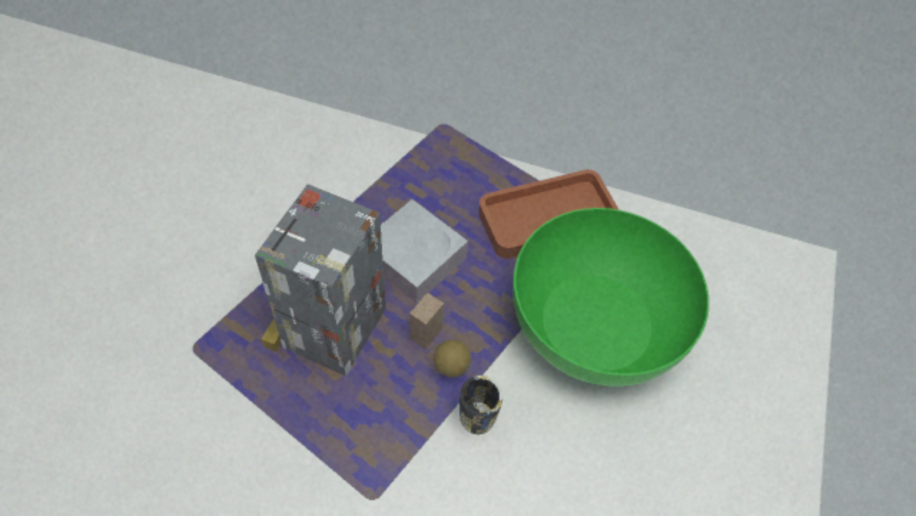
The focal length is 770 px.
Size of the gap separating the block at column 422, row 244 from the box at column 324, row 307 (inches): 1.2 inches
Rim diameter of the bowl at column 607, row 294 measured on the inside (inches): 7.8 inches
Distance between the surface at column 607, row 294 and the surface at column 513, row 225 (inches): 5.6 inches
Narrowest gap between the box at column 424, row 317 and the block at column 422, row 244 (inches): 0.9 inches
